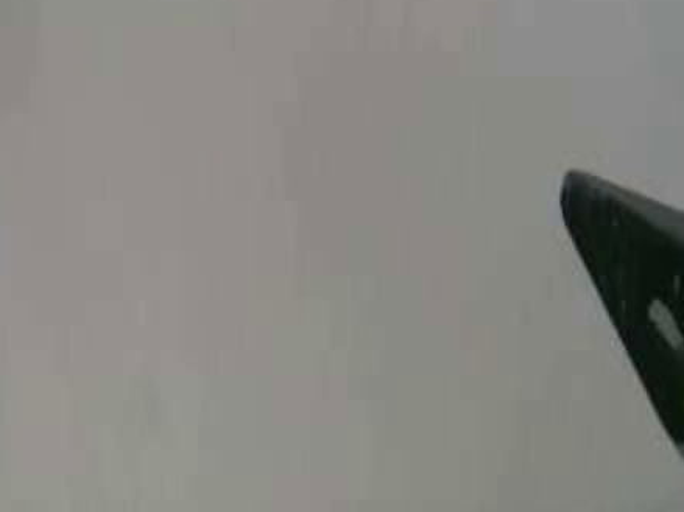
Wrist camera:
Input: am i right that pixel (282, 308) is further from camera than pixel (150, 77)
(yes/no)
Output: yes
Input: Roughly how far is pixel (282, 308) from pixel (70, 509) in the actual scene (inches)?
Output: 7.8
Input: What's the camera's distance to pixel (246, 417) (inches)?
Output: 21.5
Input: Where along the depth axis is pixel (228, 369), counting from the camera (inches)?
Output: 20.8
